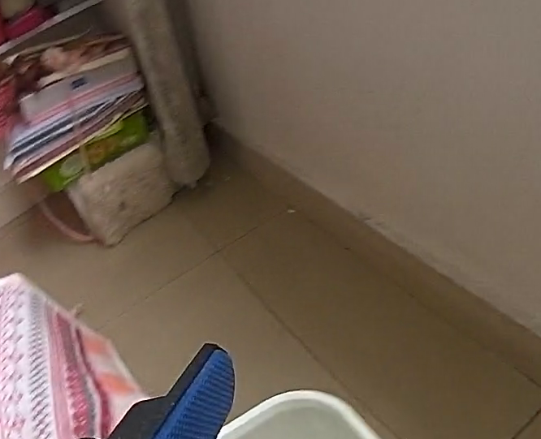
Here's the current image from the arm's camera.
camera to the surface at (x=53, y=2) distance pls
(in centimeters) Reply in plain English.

Maybe 98.6 cm.

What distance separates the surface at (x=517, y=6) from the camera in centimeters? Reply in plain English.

I'd say 32.0 cm.

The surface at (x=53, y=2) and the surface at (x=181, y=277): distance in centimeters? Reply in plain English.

Approximately 68.4 cm.

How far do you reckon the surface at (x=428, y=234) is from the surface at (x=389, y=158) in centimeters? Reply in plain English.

Straight line: 10.5 cm.

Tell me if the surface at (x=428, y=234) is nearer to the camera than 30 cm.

nope

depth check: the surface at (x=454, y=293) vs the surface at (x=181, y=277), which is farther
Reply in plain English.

The farther one is the surface at (x=181, y=277).

